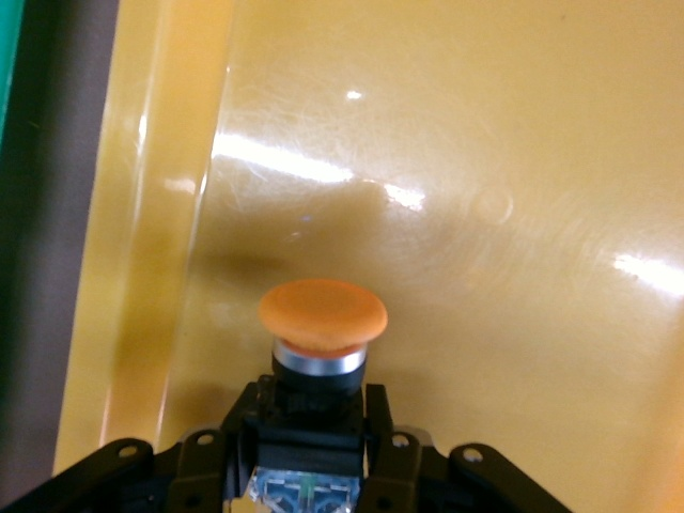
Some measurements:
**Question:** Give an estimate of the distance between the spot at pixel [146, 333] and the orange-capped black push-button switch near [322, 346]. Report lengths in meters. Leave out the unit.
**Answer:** 0.067

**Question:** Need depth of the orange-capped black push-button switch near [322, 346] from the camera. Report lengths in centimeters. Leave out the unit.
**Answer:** 11.8

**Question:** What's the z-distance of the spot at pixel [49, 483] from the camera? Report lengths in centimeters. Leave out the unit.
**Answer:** 9.9

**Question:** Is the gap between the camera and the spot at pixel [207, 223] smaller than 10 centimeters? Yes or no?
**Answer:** no

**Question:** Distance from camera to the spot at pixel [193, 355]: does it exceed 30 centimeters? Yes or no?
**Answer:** no

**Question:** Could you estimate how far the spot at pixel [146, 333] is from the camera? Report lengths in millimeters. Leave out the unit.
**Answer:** 143

